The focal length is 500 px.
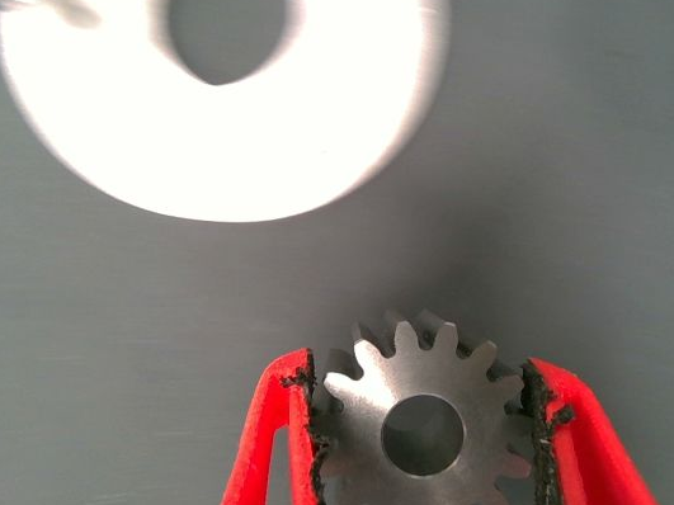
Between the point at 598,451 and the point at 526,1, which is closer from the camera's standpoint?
the point at 598,451

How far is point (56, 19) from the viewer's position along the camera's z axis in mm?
165

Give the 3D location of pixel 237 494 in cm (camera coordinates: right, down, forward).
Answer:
(-1.3, 3.2, 6.7)

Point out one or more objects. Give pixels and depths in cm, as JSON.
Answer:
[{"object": "disc", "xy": [221, 94], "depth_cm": 16.4}]

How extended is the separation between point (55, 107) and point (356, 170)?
101 mm

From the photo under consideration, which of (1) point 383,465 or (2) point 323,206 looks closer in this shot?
(1) point 383,465

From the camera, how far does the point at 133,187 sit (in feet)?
0.550

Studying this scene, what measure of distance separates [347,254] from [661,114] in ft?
0.397

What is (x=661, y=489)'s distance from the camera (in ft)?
0.531

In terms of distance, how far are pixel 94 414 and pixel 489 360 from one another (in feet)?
0.459

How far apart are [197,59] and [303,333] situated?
0.098 meters

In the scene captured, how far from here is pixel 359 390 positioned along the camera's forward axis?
0.085m

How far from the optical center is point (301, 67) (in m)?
0.164

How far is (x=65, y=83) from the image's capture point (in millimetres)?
166

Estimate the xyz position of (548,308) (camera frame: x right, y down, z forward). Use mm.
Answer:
(73, 19, 165)

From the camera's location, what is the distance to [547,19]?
16.7 centimetres

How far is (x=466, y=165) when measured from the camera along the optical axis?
6.56 inches

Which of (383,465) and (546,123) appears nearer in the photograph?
(383,465)
